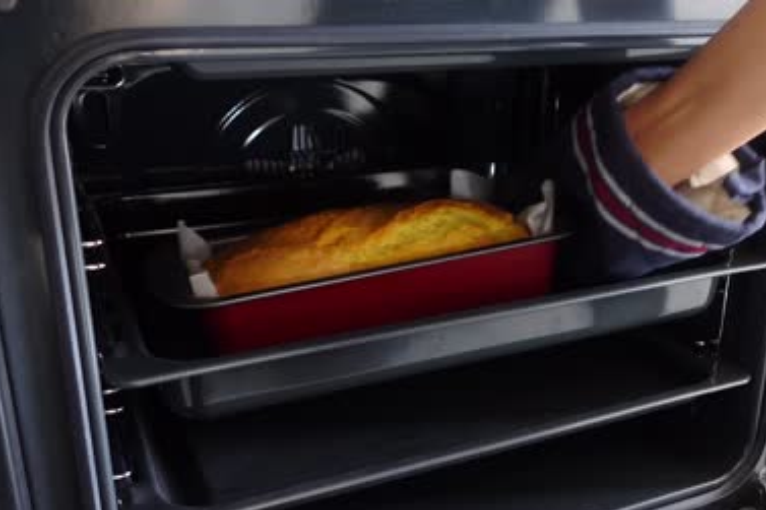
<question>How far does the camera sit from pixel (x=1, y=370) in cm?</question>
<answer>It's about 81.3 cm away.</answer>
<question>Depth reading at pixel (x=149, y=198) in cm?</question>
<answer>Estimated at 108.1 cm.</answer>
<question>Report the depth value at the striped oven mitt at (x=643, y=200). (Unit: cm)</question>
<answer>Depth: 90.6 cm.</answer>
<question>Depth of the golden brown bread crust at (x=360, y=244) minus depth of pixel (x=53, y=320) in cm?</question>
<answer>Just about 12.9 cm.</answer>
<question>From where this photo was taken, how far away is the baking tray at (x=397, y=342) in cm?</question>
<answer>95.2 cm or so.</answer>
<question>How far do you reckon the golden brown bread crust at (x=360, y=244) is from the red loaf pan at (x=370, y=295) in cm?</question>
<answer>About 3.6 cm, straight-line.</answer>
